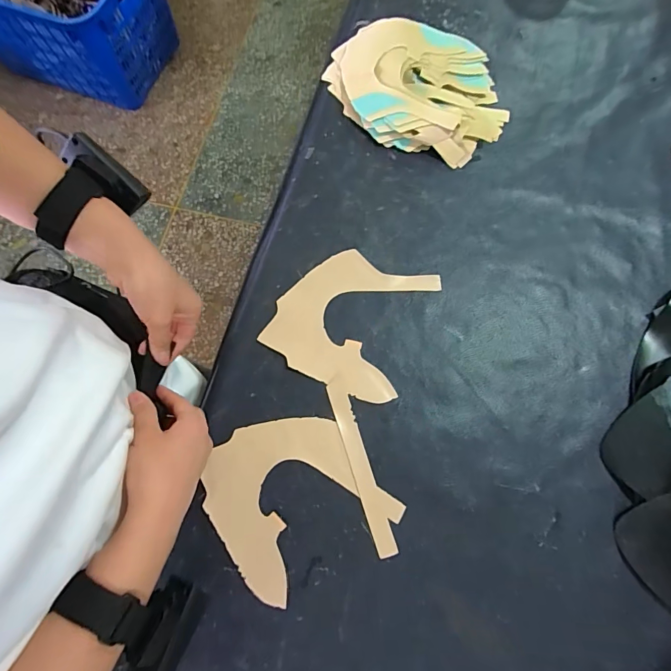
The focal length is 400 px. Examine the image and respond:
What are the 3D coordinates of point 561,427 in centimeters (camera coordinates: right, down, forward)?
(24.0, 9.7, 41.9)

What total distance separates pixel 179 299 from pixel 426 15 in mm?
541

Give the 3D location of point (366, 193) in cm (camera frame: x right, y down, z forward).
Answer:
(3.9, -17.6, 49.1)

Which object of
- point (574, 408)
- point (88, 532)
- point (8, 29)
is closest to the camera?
point (88, 532)

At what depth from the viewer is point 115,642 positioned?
0.26 m

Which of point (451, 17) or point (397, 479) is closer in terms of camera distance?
point (397, 479)

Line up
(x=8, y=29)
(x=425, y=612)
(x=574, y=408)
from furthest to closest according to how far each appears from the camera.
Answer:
(x=8, y=29) > (x=574, y=408) > (x=425, y=612)

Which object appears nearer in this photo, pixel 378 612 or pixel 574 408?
pixel 378 612

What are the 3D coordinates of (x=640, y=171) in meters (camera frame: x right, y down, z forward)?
(0.387, -0.207, 0.501)

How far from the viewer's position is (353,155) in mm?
506

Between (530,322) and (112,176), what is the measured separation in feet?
1.47

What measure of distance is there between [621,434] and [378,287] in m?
0.30

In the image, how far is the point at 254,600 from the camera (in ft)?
1.23

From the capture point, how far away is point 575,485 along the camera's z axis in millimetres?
403

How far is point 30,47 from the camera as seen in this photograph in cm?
129.7

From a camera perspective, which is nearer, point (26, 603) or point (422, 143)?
point (26, 603)

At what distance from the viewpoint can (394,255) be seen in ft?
1.54

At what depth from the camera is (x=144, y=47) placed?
1.40 metres

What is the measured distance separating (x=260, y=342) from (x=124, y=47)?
1.46 meters

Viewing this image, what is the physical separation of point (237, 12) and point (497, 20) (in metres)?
1.49

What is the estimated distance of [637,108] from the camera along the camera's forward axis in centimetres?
52.7

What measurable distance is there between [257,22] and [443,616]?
1.99 m

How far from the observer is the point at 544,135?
51.1 centimetres
